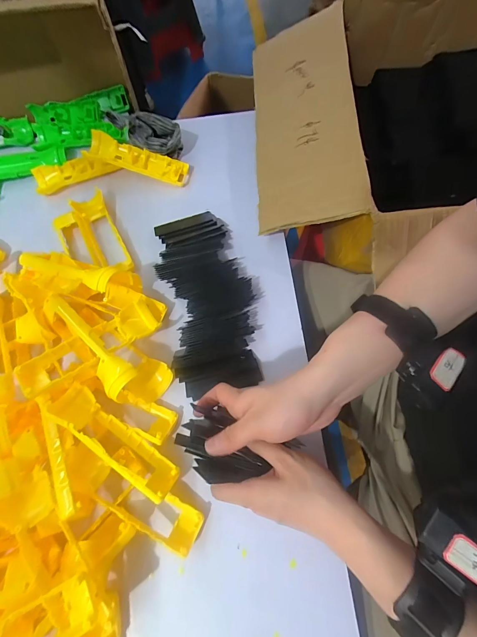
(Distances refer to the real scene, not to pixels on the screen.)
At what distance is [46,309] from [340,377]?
1.166ft

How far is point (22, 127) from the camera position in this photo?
1.854 ft

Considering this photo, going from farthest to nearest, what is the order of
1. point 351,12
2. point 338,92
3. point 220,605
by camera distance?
1. point 351,12
2. point 338,92
3. point 220,605

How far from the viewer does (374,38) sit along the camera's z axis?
0.547 m

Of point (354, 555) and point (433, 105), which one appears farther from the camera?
point (433, 105)

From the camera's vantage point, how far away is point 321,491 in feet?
0.895

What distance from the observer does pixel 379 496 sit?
420 mm

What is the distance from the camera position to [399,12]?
506 millimetres

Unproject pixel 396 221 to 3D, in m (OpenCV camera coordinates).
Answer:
(0.198, -0.122, 0.390)

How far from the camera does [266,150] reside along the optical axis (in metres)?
0.484

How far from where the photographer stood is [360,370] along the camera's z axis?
27.1 cm

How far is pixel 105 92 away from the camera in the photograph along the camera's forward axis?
23.35 inches

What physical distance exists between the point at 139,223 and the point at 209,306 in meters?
0.196

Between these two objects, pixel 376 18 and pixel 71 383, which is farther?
pixel 376 18

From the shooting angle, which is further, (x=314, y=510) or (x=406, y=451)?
(x=406, y=451)

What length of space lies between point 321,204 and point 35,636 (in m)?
0.545

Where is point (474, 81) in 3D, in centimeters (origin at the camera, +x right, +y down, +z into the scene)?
(39.7, -39.8, 52.3)

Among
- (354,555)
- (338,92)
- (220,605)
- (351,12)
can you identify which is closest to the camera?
(354,555)

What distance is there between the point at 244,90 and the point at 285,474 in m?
0.993

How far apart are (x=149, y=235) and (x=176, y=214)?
0.056 m

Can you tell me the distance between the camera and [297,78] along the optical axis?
47.8 cm

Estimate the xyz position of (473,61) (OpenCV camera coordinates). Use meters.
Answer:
(0.403, -0.440, 0.533)

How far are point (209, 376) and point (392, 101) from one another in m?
0.580
